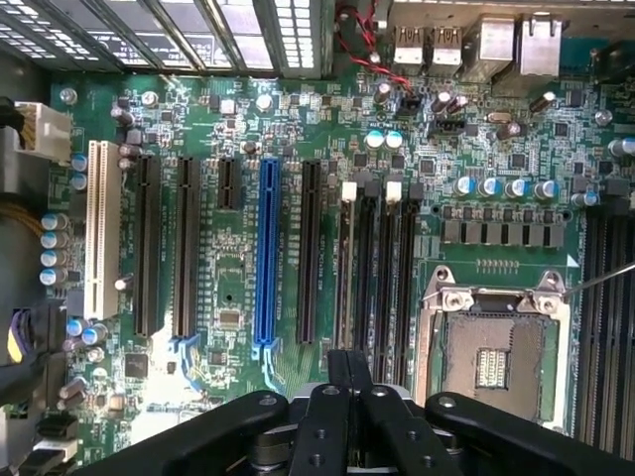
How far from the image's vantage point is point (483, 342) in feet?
0.646

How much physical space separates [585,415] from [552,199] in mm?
112

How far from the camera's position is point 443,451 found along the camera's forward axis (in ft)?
0.255

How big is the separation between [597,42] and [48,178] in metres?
0.278

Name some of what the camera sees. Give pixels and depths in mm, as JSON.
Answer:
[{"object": "ram", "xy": [346, 273], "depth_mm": 197}, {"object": "motherboard", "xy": [238, 289], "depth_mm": 200}]

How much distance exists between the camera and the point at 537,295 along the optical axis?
7.64 inches

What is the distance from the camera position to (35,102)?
0.192m

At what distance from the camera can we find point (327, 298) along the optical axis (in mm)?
200

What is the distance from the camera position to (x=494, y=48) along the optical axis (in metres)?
0.168

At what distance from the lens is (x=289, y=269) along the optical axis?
0.654 ft

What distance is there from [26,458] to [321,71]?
243 millimetres

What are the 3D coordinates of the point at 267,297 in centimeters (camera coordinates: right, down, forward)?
(-2.5, 2.7, 19.5)

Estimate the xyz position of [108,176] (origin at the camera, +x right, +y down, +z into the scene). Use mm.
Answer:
(-100, -32, 186)

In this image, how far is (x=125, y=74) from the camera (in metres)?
0.198

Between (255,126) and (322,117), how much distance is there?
0.034 m
